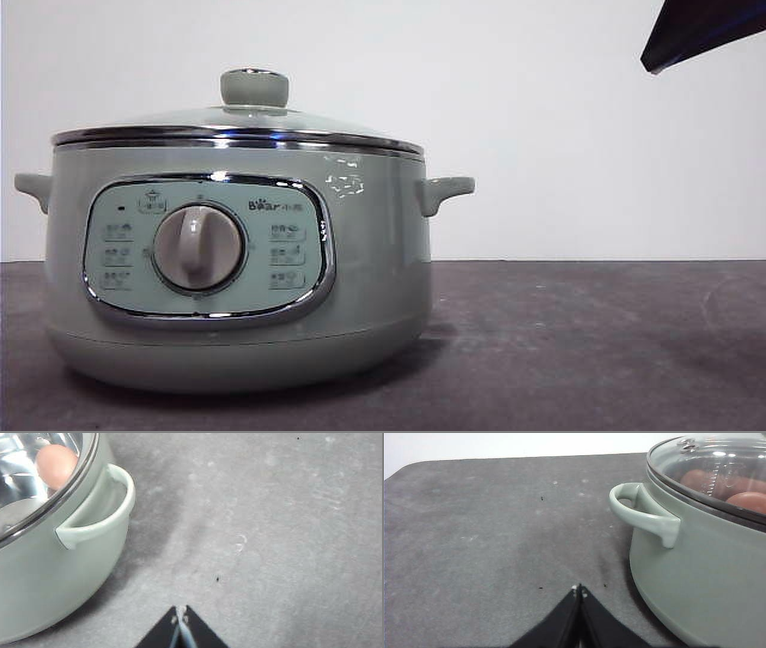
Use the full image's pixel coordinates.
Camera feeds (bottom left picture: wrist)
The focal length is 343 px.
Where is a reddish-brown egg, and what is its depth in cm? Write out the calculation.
Position in the image: (56, 464)
Opposite edges: (41, 478), (70, 449)
Span in pixels = √((70 - 41)² + (478 - 449)²) = 41 px
True span ≈ 4.2 cm
Distance from the camera = focal length × true span / span in pixels = 343 × 4.2 / 41 = 35.1 cm
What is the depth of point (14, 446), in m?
0.368
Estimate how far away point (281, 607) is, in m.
0.323
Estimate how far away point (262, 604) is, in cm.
32.5
